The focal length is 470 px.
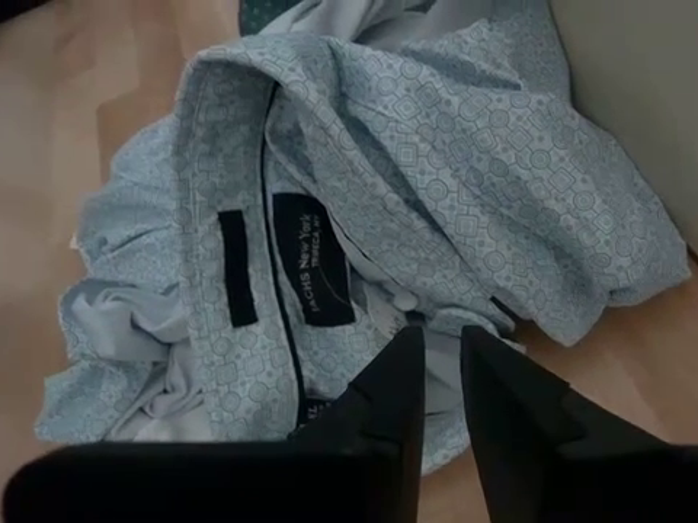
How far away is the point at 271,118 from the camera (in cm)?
21.1

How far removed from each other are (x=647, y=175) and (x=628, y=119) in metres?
0.03

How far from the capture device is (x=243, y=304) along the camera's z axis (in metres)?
0.21

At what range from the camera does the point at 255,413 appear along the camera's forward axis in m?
0.19

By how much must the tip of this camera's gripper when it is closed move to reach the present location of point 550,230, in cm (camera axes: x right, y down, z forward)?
(5.6, -3.1, 6.7)

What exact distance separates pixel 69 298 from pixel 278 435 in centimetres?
11.2

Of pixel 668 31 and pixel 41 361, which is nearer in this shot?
pixel 668 31

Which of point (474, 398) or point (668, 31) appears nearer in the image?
point (474, 398)

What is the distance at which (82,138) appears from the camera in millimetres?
424

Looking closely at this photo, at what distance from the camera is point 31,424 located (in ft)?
0.96

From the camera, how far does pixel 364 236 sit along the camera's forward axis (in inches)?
7.20

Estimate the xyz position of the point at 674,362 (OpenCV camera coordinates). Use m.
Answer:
(0.151, 0.047, 0.204)

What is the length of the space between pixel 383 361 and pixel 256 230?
14.4cm

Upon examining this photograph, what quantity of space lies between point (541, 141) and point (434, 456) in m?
0.14

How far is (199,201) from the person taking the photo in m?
0.21

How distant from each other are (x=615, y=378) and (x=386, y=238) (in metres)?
0.13

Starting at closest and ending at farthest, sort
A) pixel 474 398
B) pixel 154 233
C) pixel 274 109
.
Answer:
1. pixel 474 398
2. pixel 274 109
3. pixel 154 233

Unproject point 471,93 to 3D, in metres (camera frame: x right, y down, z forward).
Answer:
(0.048, -0.065, 0.180)

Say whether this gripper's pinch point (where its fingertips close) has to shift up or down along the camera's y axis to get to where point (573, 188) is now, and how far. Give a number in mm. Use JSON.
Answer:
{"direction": "up", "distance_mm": 47}

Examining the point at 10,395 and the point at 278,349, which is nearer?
the point at 278,349

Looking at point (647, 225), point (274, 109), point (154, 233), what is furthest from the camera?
point (154, 233)

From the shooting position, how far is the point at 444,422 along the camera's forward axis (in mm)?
202

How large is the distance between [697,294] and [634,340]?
0.04 meters

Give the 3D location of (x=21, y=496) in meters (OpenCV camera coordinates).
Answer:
(-0.025, 0.018, 0.039)

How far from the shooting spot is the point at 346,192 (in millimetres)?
183

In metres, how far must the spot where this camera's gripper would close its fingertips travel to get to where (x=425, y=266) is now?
0.07

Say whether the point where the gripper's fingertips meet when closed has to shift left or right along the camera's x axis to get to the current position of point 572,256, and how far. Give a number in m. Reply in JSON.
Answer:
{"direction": "right", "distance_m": 0.065}
